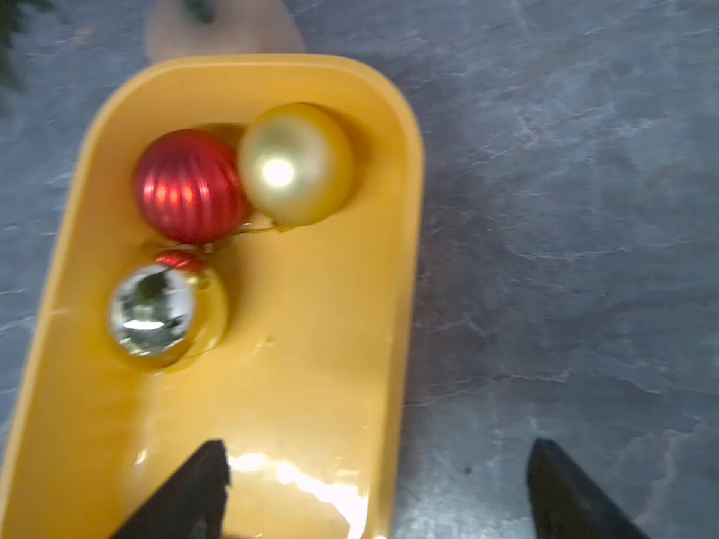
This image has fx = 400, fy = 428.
- When the red bauble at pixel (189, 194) is dragged toward the photo's centre, which side of it trails, left or right?
[A] right
[B] left
- [B] left
- Which direction, left or right as seen in the image, should the red bauble be nudged to get it closer to the shiny pale gold ornament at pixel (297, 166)?
[A] right
[B] left
- [A] right
